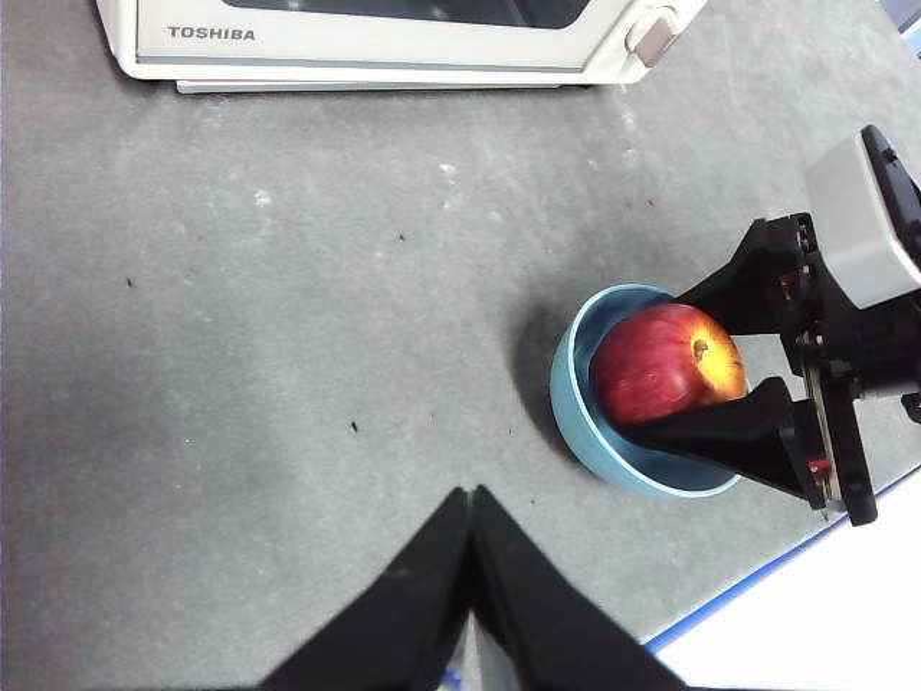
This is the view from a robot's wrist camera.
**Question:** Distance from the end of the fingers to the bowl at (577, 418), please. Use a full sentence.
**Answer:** The Euclidean distance from the gripper fingertips to the bowl at (577, 418) is 22.0 cm.

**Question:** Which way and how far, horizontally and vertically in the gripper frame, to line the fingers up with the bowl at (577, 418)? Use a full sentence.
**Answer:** The sideways and vertical offset from the gripper's axis to the bowl at (577, 418) is 5.4 cm to the right and 8.1 cm down.

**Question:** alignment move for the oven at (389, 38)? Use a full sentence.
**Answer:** Centering the claw on the oven at (389, 38) means moving it 4.8 cm to the left and 10.4 cm up.

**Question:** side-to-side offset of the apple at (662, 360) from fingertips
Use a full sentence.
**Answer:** To be in line with the apple at (662, 360), the fingertips should slide 9.6 cm to the right.

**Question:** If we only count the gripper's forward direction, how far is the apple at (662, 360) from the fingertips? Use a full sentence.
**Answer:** Projected onto the approach axis, the distance from the fingertips to the apple at (662, 360) comes to 20.2 cm.

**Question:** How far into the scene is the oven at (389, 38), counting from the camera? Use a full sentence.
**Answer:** The depth of the oven at (389, 38) is 37.2 cm.

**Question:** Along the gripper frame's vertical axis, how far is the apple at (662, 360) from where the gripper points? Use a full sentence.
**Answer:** In the gripper's frame, the vertical correction needed to align with the apple at (662, 360) is 5.2 cm down.

